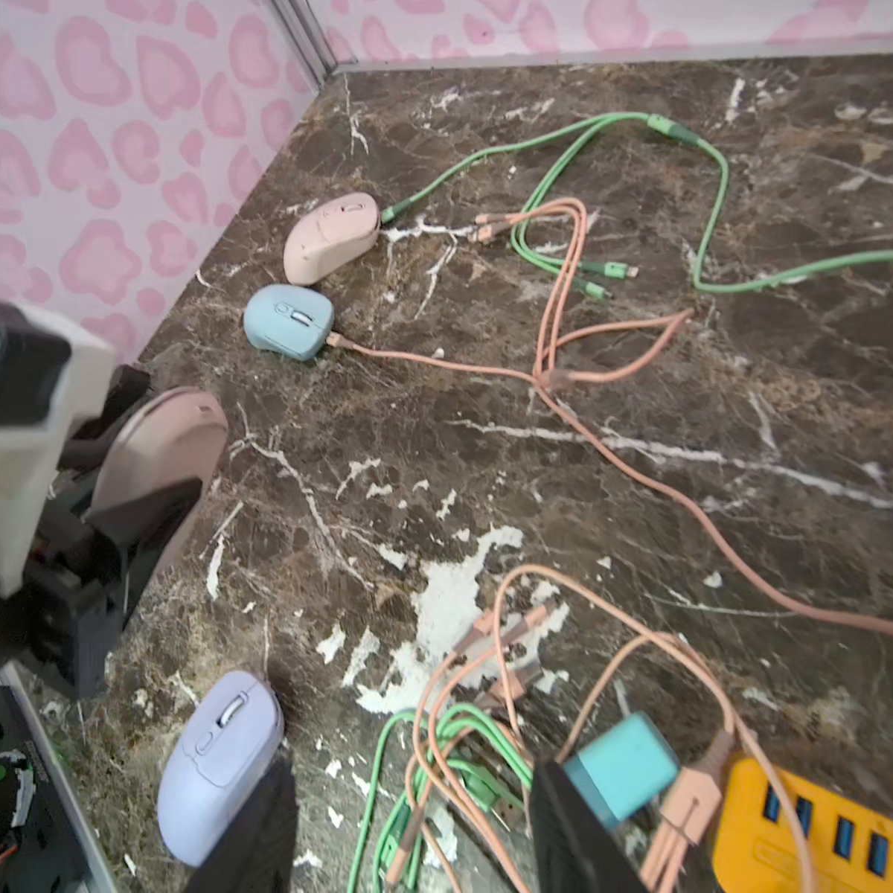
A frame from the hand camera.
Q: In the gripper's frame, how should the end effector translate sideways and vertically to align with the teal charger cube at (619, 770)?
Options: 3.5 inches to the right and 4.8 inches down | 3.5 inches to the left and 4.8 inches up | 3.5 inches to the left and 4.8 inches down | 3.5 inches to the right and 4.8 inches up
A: 3.5 inches to the right and 4.8 inches down
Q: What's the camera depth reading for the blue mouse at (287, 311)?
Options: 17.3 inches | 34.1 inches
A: 17.3 inches
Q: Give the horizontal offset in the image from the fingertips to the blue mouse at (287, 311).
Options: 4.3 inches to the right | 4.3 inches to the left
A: 4.3 inches to the left
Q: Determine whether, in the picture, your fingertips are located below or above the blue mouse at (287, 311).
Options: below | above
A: below
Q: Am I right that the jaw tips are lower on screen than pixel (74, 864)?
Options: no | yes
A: no
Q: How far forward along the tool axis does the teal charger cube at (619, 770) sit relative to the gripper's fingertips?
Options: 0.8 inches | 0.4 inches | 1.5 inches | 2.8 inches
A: 2.8 inches
